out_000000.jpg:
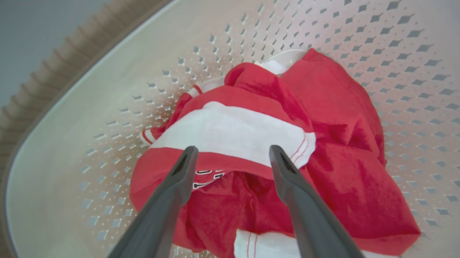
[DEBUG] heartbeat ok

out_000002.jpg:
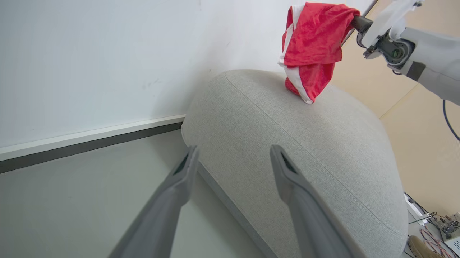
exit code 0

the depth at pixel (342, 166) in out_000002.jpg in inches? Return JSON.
{"result_in": 12.9}

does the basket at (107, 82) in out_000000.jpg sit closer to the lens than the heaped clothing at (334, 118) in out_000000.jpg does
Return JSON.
{"result": true}

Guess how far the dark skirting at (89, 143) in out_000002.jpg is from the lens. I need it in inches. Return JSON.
{"result_in": 17.9}

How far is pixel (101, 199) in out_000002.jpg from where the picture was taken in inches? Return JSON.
{"result_in": 15.8}

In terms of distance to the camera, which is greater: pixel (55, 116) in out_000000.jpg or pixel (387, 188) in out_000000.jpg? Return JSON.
{"result": "pixel (387, 188) in out_000000.jpg"}

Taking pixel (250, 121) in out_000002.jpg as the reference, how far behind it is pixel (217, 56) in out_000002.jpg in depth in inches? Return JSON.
{"result_in": 7.4}

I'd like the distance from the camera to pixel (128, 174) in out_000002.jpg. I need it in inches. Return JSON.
{"result_in": 18.6}

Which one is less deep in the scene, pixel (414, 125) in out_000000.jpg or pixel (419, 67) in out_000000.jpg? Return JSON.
{"result": "pixel (419, 67) in out_000000.jpg"}

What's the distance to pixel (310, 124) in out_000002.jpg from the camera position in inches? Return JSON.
{"result_in": 14.8}

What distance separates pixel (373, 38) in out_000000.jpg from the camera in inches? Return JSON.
{"result_in": 5.5}

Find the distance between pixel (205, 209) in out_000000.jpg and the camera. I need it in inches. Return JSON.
{"result_in": 6.3}

